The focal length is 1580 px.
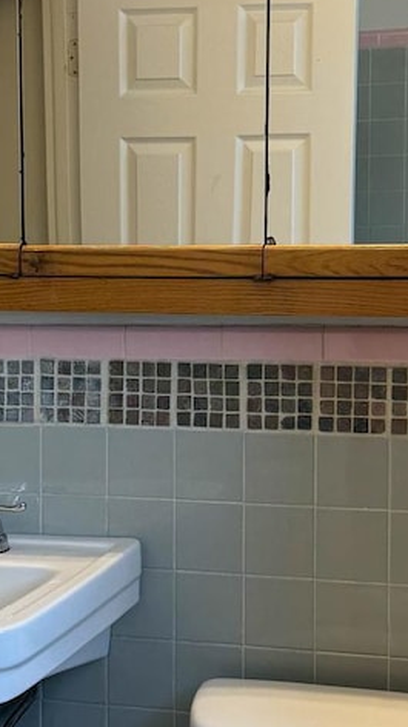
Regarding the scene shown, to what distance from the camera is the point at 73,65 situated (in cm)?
225

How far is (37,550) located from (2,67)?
0.72 m

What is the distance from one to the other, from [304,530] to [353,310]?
36cm

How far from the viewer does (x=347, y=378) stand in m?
2.30

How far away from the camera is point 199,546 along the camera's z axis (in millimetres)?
2368

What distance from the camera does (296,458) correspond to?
2325mm

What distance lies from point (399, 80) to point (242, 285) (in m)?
0.35

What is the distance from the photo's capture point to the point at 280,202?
2.19 m

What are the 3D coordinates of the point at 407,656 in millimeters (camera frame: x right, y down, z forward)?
(295, 426, 2299)

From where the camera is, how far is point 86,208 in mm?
2262

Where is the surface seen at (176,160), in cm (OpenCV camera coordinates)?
(-4, -28, 223)

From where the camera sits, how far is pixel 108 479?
7.87ft

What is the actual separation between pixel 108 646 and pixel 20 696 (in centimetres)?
18

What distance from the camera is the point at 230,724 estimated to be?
2.09m

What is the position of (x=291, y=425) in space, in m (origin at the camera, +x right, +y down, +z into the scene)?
(0.13, 0.09, 2.32)

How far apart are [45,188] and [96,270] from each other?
0.14m

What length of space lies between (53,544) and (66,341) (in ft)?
1.02

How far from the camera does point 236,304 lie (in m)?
2.22
